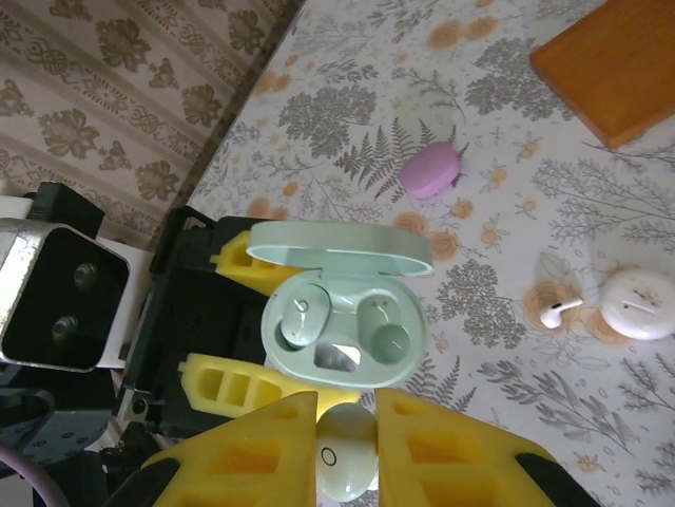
Check whether the width of the pink case at pixel 430,169 is under 3.1 cm.
=> No
Guess how far the white stem earbud is from the lens.
=> 31 cm or so.
Identify whichever of the white case at pixel 638,306 and the mint-green charging case at pixel 343,317 lies farther from the camera.
=> That's the white case.
